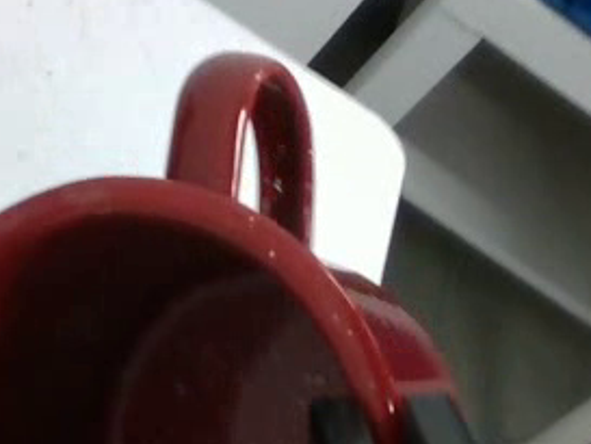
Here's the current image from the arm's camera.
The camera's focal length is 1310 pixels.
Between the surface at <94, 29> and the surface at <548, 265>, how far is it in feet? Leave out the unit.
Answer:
2.8
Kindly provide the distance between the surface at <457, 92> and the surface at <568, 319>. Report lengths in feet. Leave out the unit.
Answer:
1.5
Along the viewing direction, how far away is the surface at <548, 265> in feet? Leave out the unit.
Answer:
4.7
